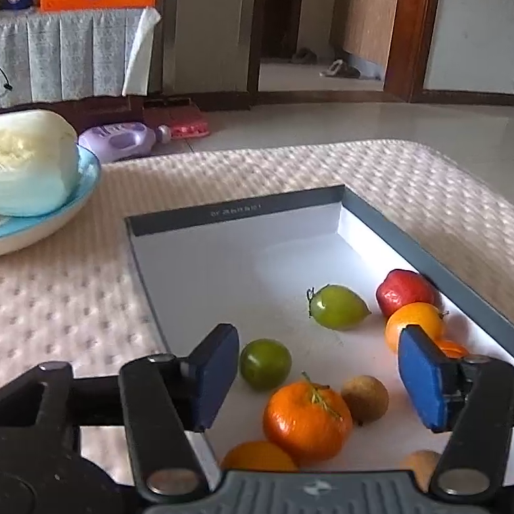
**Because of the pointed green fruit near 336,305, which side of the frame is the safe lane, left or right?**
left

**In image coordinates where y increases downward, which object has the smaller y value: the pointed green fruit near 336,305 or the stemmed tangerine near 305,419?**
the pointed green fruit

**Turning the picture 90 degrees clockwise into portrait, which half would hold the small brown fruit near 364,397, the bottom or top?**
bottom

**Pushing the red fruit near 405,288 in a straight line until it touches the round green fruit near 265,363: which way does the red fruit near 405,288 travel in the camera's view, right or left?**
left

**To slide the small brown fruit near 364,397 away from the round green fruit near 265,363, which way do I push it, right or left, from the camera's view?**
right

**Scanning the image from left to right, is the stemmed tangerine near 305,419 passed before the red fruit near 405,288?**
yes

